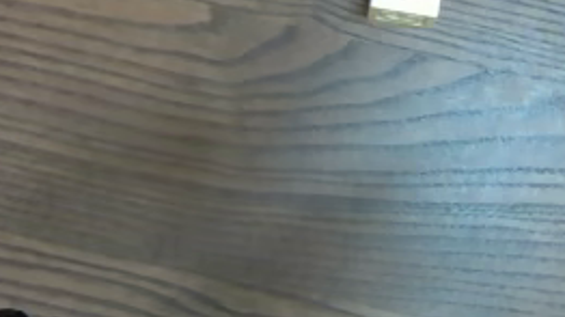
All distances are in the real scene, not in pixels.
Please estimate how far the spot at (380, 287) lies from the spot at (550, 93). A rough figure will do. Answer: ~12 centimetres
Estimate the camera's range to the spot at (404, 214). A rough figure will do. Answer: ~33 centimetres
How much distance separates the camera from the spot at (343, 201)? A rough figure will do. Answer: ~33 centimetres
Estimate depth: the spot at (111, 74). A rough figure will do. Answer: ~34 centimetres
